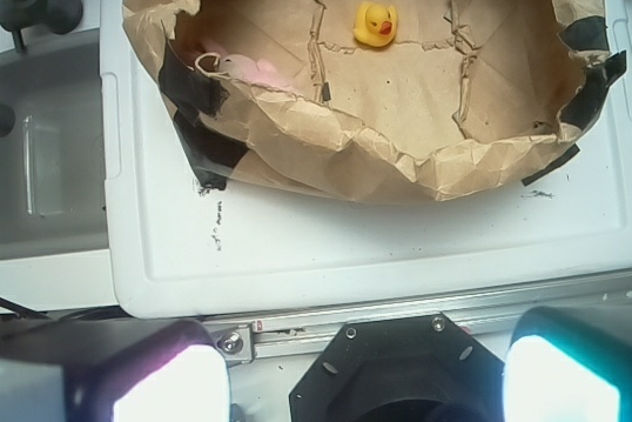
The physical width of the yellow duck comes out to 3 centimeters.
The camera is separated from the yellow duck by 29 centimeters.
